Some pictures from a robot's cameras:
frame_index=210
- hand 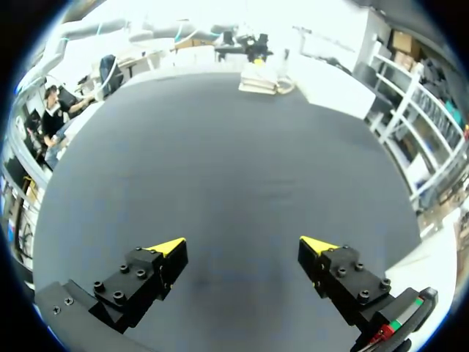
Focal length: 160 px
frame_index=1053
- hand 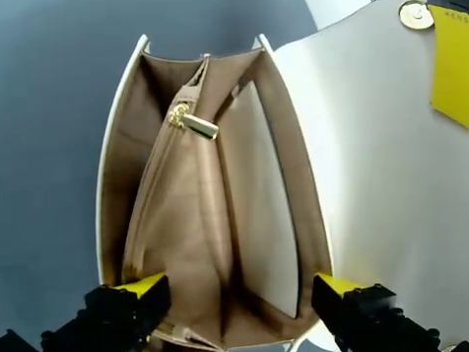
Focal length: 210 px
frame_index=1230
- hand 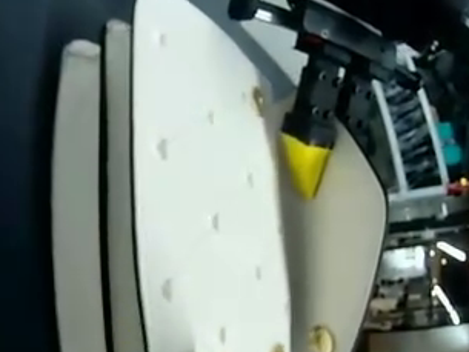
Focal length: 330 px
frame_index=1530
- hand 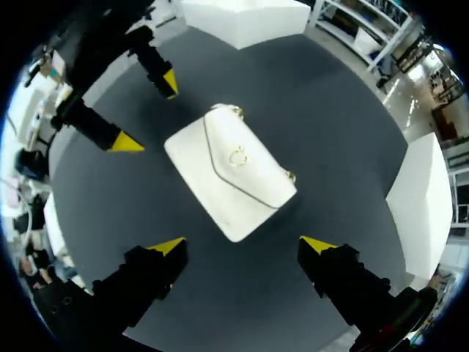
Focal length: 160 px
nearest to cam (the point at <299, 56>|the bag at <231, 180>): The bag at <231, 180>
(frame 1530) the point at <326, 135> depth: 29.7 centimeters
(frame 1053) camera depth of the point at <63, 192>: 14.1 centimeters
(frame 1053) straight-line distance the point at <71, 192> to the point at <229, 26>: 29.4 centimeters
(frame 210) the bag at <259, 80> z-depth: 47.6 centimeters
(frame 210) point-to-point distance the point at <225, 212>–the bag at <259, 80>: 48.5 centimeters
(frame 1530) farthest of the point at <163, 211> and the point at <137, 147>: The point at <163, 211>
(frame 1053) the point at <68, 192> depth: 14.4 centimeters
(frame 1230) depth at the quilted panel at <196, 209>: 12.6 centimeters
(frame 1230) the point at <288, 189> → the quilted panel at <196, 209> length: 10.4 centimeters
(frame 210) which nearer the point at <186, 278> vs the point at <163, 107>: The point at <186, 278>
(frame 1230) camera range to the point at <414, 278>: 355.9 centimeters
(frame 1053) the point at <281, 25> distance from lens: 31.7 centimeters
